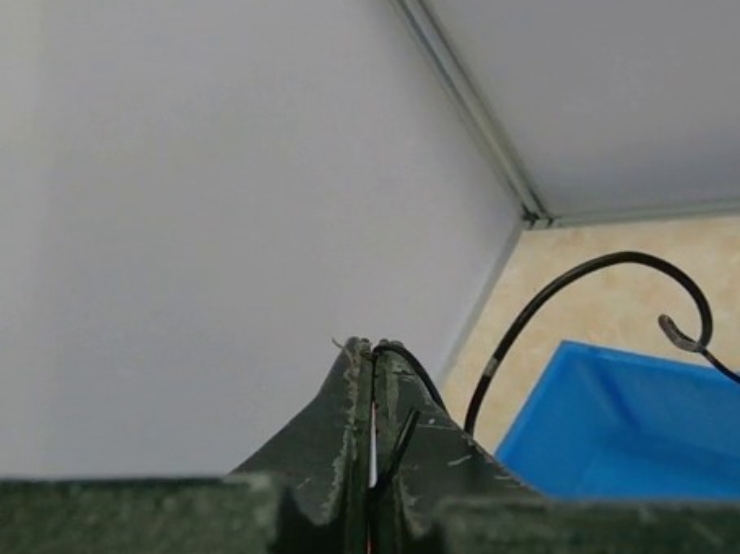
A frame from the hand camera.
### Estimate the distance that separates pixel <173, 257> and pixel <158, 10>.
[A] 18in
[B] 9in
B

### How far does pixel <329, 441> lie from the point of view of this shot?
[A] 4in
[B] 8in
A

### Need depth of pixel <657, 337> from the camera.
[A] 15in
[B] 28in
B

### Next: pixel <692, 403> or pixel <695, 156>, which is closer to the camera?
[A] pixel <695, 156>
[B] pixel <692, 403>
B

